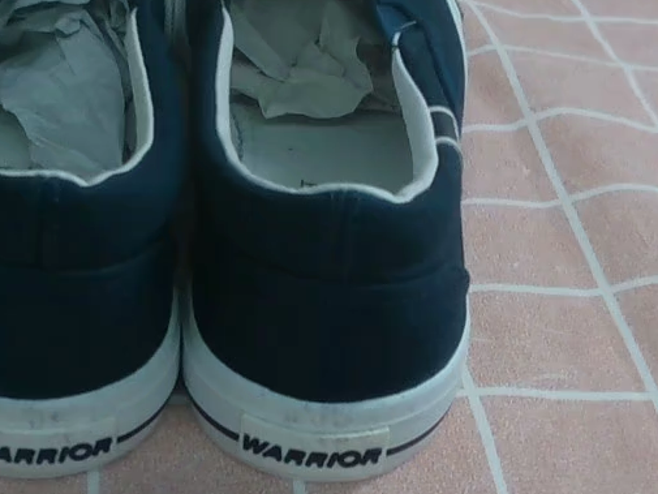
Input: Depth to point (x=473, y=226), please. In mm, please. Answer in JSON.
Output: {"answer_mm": 370}
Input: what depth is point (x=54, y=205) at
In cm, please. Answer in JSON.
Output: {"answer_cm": 22.5}
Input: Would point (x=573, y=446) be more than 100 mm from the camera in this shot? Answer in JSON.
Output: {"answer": true}
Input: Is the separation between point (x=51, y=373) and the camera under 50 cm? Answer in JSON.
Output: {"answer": true}
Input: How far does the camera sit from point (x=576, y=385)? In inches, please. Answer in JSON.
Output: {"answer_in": 12.7}
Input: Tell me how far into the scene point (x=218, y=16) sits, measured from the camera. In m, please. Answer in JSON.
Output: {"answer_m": 0.294}
